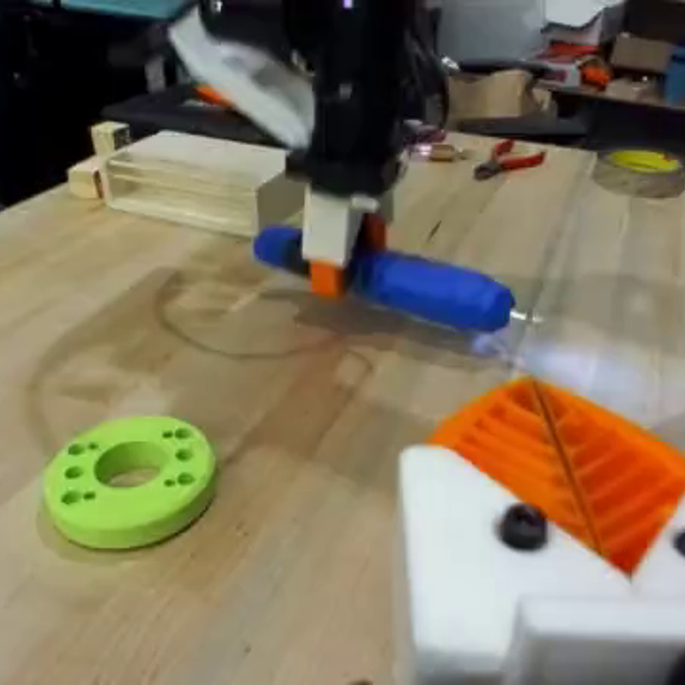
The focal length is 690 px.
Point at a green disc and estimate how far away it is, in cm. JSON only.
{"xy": [130, 476], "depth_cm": 39.0}
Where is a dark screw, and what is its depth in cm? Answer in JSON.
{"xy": [528, 541], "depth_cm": 11.8}
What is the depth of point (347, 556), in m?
0.351
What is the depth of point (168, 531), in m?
0.354
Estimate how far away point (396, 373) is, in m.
0.487
